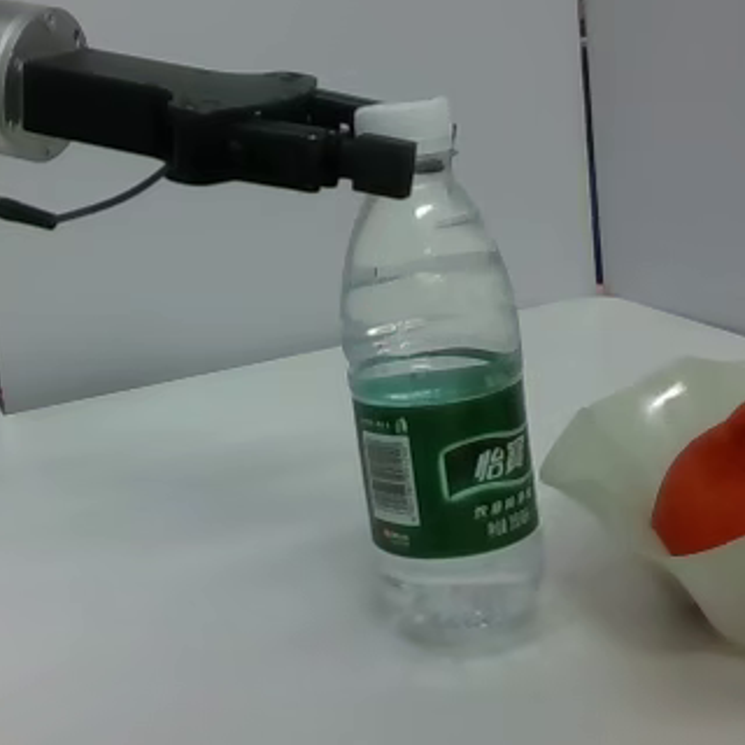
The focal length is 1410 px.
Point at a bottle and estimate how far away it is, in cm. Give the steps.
Pixel: (431, 343)
Edges: (406, 102), (465, 646)
Apparent size = √((465 - 406)² + (646 - 102)²) = 547 px
Physical size ≈ 18.6 cm
Distance from the camera = focal length × physical size / apparent size = 1410 × 18.6 / 547 = 47.9 cm
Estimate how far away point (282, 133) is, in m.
0.451
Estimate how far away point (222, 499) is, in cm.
66.1
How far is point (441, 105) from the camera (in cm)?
46.4
